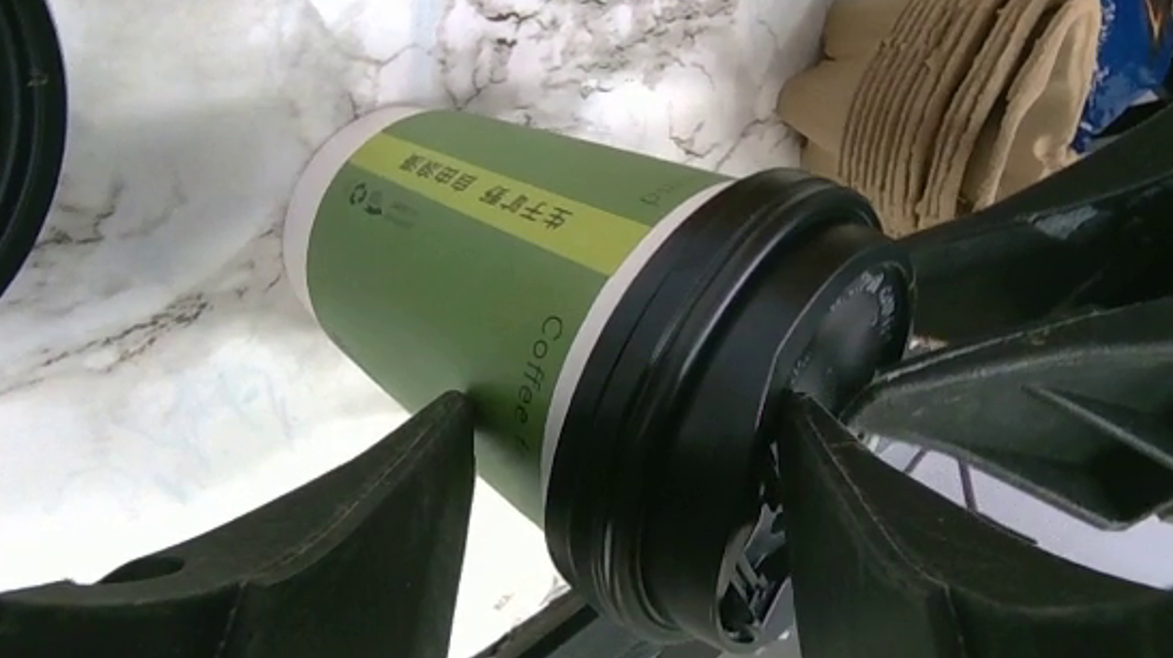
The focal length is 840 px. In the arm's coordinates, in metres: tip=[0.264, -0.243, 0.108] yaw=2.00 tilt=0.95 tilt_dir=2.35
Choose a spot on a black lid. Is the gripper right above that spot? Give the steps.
Black lid: pixel (16, 50)
Spot straight below the gripper: (626, 414)
Error right in the picture ≈ -0.046 m
Error up in the picture ≈ 0.062 m
Picture right, in the arm's axes = (cos(yaw), sin(yaw)) = (cos(2.00), sin(2.00)) = (-0.416, 0.909)
Picture up, in the arm's axes = (-sin(yaw), cos(yaw)) = (-0.909, -0.416)
Move = error right × picture right + error up × picture up = -0.046 × (-0.416, 0.909) + 0.062 × (-0.909, -0.416) = (-0.037, -0.068) m
New position = tip + move = (0.264, -0.243) + (-0.037, -0.068) = (0.227, -0.311) m
Length of the move = √((-0.037)² + (-0.068)²) = 0.077 m
Lined up (within 0.02 m)? 0.077 ≥ 0.02, so no
